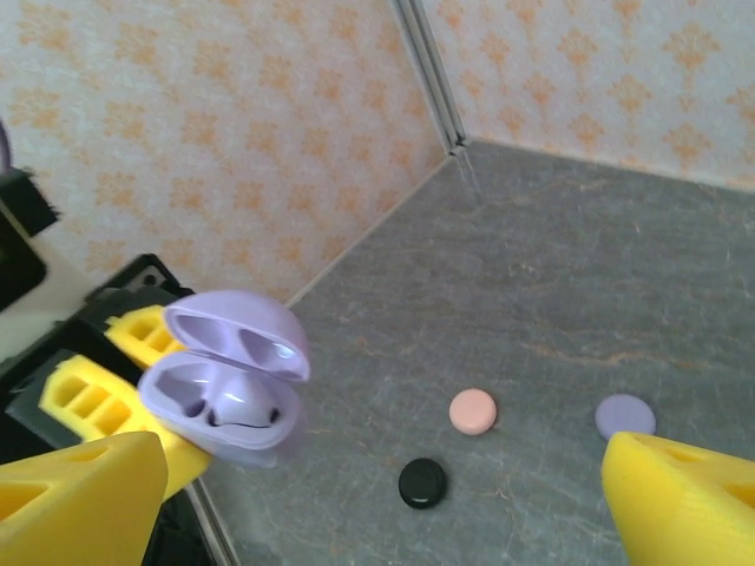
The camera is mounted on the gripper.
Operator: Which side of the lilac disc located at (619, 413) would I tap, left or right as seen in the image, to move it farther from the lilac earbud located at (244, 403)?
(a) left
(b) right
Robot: a
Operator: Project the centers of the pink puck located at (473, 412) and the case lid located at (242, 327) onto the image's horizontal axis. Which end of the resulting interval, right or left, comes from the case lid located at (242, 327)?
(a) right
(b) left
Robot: b
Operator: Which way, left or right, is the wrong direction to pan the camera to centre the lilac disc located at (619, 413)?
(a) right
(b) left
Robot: b
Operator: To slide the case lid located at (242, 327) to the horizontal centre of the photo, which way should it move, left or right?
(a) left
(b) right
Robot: b
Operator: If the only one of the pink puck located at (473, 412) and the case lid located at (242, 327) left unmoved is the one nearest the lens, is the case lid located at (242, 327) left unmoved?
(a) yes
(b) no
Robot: a
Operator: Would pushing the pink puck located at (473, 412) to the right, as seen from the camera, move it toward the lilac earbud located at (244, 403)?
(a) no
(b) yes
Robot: a
